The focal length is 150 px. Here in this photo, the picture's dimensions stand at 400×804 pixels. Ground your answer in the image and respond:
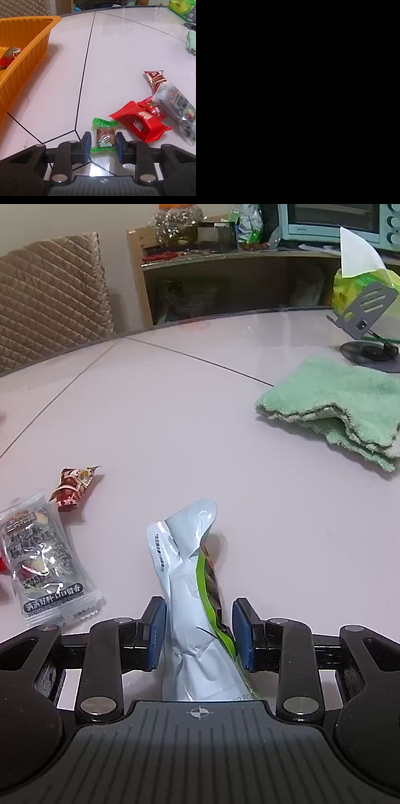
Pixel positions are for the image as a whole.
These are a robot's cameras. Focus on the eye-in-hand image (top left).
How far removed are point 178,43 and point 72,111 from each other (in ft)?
1.010

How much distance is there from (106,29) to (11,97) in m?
0.263

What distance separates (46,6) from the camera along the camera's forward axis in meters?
0.791

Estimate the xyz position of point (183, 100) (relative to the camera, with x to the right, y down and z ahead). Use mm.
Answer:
(112, 3, 174)

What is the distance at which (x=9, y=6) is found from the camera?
67.7 cm

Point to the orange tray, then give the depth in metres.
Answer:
[38, 40], 0.189 metres

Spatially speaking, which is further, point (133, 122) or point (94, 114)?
point (94, 114)

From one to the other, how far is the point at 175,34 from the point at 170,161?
39.4cm

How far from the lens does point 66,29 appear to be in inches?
13.25

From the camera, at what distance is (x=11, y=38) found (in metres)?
0.272

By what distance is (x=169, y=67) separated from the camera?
0.261 metres

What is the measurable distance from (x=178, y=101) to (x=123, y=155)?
11.7cm

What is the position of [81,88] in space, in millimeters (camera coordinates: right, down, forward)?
(-24, -13, 222)

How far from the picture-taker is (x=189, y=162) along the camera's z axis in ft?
0.226

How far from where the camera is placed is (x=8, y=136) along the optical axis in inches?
6.72

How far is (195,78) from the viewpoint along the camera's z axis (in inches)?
9.73

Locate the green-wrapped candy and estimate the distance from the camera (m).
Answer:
(105, 135), 0.152 m

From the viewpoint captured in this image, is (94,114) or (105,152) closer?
(105,152)

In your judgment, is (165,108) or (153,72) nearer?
(165,108)
